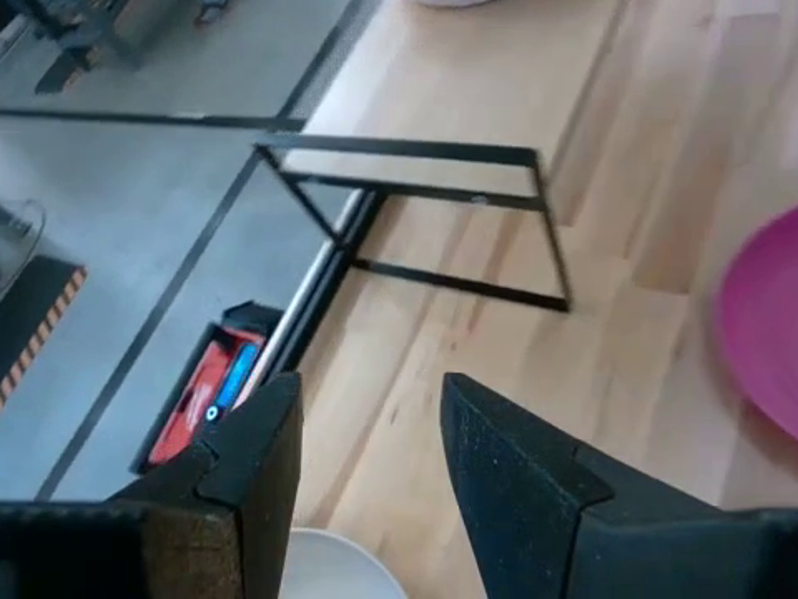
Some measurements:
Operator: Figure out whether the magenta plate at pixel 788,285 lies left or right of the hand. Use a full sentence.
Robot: From the hand's current position, the magenta plate at pixel 788,285 is to the right.
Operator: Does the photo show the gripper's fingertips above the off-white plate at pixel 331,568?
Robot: Yes.
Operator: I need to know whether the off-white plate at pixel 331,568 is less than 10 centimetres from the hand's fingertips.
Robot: no
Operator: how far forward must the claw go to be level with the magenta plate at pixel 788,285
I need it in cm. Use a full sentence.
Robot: The approach-axis offset between the TCP and the magenta plate at pixel 788,285 is 23.5 centimetres.
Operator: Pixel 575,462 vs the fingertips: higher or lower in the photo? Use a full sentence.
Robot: In the photo, pixel 575,462 appears lower than the fingertips.
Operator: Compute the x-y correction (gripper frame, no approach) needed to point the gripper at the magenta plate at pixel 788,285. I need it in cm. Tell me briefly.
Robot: Shift 28.9 centimetres to the right and 5.1 centimetres down.
